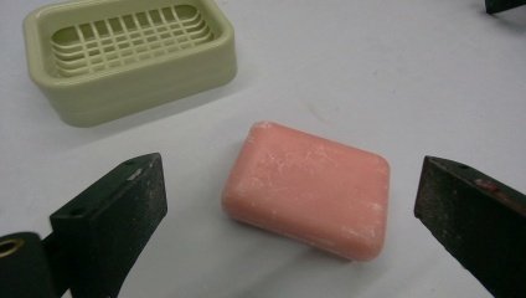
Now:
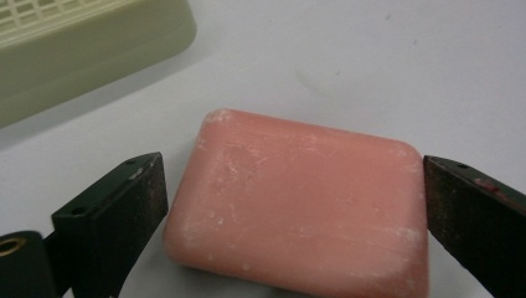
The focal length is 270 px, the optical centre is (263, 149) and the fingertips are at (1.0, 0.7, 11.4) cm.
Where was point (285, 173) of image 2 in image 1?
[300, 163]
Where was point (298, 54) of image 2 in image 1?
[310, 92]
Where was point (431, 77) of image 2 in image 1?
[403, 117]
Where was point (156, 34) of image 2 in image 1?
[213, 71]
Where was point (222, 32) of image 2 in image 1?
[256, 73]
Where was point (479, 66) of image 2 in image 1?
[438, 112]
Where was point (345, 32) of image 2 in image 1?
[344, 81]
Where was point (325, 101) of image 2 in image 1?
[327, 126]
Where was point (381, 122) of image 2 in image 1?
[366, 143]
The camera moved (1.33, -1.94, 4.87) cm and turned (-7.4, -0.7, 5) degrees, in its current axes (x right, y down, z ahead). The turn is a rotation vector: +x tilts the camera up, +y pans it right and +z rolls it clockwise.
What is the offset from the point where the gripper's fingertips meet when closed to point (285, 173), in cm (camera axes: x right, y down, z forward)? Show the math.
Match in image 1: (300, 163)
Lens distortion: small
Corrected for the turn = (300, 163) rotated by (7.4, 0.7, -5) degrees = (303, 125)
Parallax in y = 125 − 173 = -48 px
Pixels from centre = 125 − 149 = -24 px
Depth = (focal length × move down − pixels from centre × move ahead) / parallax = (270 × (-1.94) − (-24) × 4.87) / (-48) = (-523.8 − (-116.88)) / (-48) = -406.92 / (-48) = 8.5 cm
Right of the camera = (x − centre x) × depth / focal length = (285 − 263) × 8.5 / 270 = 0.7 cm
Down from the camera = (y − centre y) × depth / focal length = (173 − 149) × 8.5 / 270 = 0.8 cm
Offset = (right, down, depth) − fingertips = (0.7, 0.8, 8.5) − (1.0, 0.7, 11.4) = (-0.3, 0.1, -2.9) cm
Is that point where the fingertips would close? maybe
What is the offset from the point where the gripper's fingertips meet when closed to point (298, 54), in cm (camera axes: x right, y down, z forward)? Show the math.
Match in image 1: (310, 92)
Lens distortion: small
Corrected for the turn = (310, 92) rotated by (7.4, 0.7, -5) degrees = (308, 50)
Parallax in x = 308 − 298 = 10 px
Pixels from centre = 308 − 263 = 45 px
Depth = (focal length × move right − pixels from centre × move ahead) / parallax = (270 × 1.33 − 45 × 4.87) / 10 = (359.1 − 219.15) / 10 = 139.95 / 10 = 14.0 cm
Right of the camera = (x − centre x) × depth / focal length = (298 − 263) × 14.0 / 270 = 1.8 cm
Down from the camera = (y − centre y) × depth / focal length = (54 − 149) × 14.0 / 270 = -4.9 cm
Offset = (right, down, depth) − fingertips = (1.8, -4.9, 14.0) − (1.0, 0.7, 11.4) = (0.8, -5.6, 2.6) cm
Is that point where the fingertips would close? no
